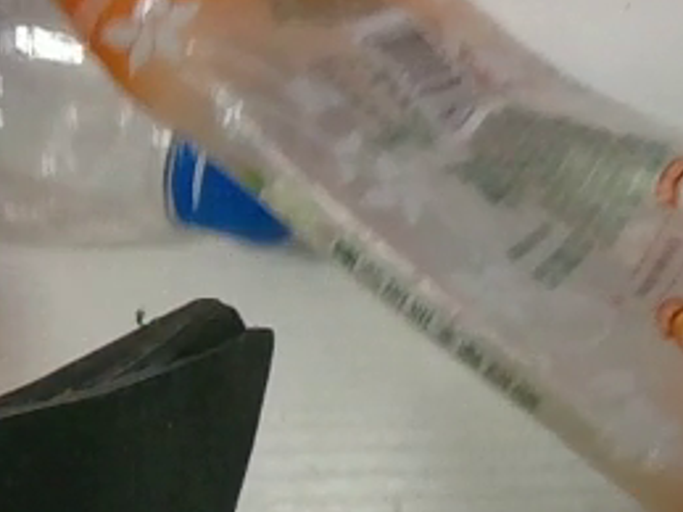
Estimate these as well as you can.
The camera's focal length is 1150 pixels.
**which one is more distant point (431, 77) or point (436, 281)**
Point (431, 77)

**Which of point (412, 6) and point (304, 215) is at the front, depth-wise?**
Point (304, 215)

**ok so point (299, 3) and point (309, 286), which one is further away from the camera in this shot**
Point (309, 286)

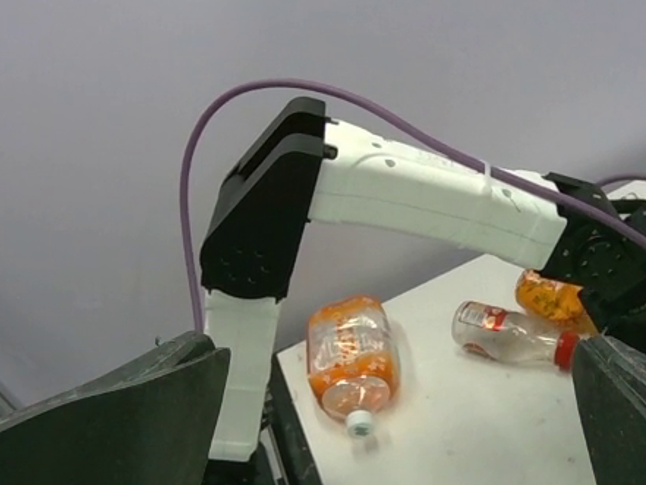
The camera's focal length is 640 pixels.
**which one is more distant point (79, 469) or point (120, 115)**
Point (120, 115)

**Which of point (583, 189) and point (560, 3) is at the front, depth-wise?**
Point (583, 189)

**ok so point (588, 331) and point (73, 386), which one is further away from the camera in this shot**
Point (73, 386)

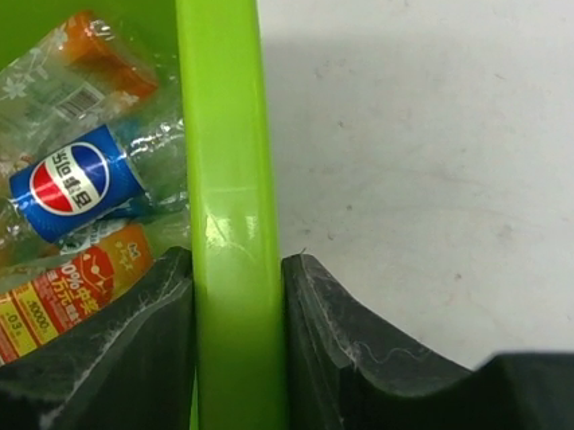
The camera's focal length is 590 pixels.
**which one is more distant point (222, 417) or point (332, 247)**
Point (332, 247)

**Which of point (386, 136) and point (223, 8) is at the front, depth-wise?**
Point (223, 8)

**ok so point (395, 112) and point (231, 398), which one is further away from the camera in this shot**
Point (395, 112)

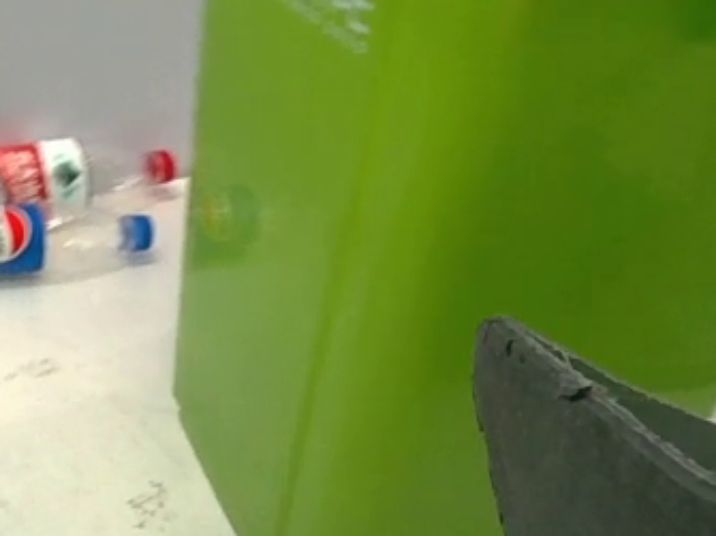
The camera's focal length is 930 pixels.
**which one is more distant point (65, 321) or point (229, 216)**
Point (65, 321)

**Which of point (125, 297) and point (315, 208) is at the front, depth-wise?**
Point (315, 208)

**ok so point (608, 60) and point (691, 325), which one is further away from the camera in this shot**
Point (691, 325)

